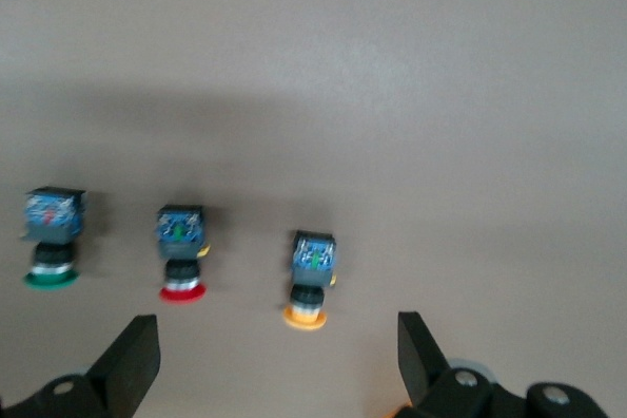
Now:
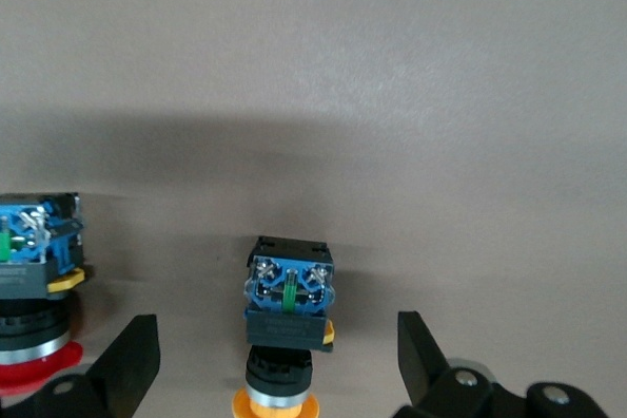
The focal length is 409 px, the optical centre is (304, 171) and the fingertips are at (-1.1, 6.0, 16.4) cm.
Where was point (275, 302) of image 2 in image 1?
[308, 263]
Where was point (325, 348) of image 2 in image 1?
[331, 287]
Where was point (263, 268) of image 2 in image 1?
[303, 246]
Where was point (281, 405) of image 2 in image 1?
[308, 314]
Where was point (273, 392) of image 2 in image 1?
[304, 307]
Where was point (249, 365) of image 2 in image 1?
[292, 293]
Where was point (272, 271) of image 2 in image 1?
[307, 248]
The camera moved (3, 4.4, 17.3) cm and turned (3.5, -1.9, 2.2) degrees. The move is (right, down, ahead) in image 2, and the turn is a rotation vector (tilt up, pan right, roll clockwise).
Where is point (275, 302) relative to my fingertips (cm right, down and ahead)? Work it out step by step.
Same point in image 1: (308, 263)
Lens distortion: small
With the camera's turn undone = (308, 263) rotated by (-3.5, 1.9, -2.2) degrees = (326, 289)
Parallax in x = 326 − 275 = 51 px
Pixels from centre = 326 − 304 = 22 px
Depth = (focal length × move right − pixels from centre × move ahead) / parallax = (409 × 3 − 22 × 17.3) / 51 = (1227 − 380.6) / 51 = 846.4 / 51 = 16.6 cm
Right of the camera = (x − centre x) × depth / focal length = (275 − 304) × 16.6 / 409 = -1.2 cm
Down from the camera = (y − centre y) × depth / focal length = (302 − 171) × 16.6 / 409 = 5.3 cm
Offset = (right, down, depth) − fingertips = (-1.2, 5.3, 16.6) − (-1.1, 6.0, 16.4) = (-0.1, -0.7, 0.2) cm
Is that point where the fingertips would close? yes
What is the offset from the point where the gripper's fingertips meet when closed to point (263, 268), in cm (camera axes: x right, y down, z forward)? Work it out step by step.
Same point in image 1: (303, 246)
Lens distortion: small
With the camera's turn undone = (303, 246) rotated by (-3.5, 1.9, -2.2) degrees = (320, 272)
Parallax in x = 320 − 263 = 57 px
Pixels from centre = 320 − 304 = 16 px
Depth = (focal length × move right − pixels from centre × move ahead) / parallax = (409 × 3 − 16 × 17.3) / 57 = (1227 − 276.8) / 57 = 950.2 / 57 = 16.7 cm
Right of the camera = (x − centre x) × depth / focal length = (263 − 304) × 16.7 / 409 = -1.7 cm
Down from the camera = (y − centre y) × depth / focal length = (268 − 171) × 16.7 / 409 = 4.0 cm
Offset = (right, down, depth) − fingertips = (-1.7, 4.0, 16.7) − (-1.1, 6.0, 16.4) = (-0.6, -2.0, 0.3) cm
Is that point where the fingertips would close? no
